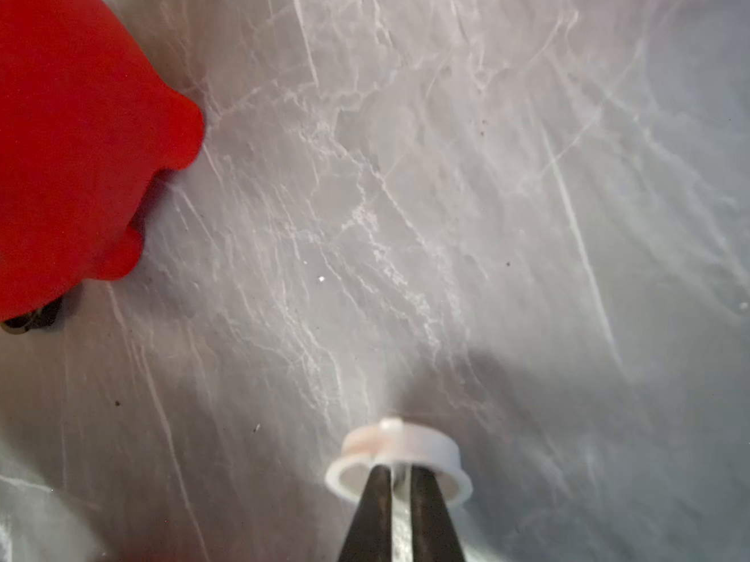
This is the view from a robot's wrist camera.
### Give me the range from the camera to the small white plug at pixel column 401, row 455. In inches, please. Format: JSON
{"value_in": 3.8}

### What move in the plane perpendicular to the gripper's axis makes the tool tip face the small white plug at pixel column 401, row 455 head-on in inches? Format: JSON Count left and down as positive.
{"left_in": 0.0, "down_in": -0.2}

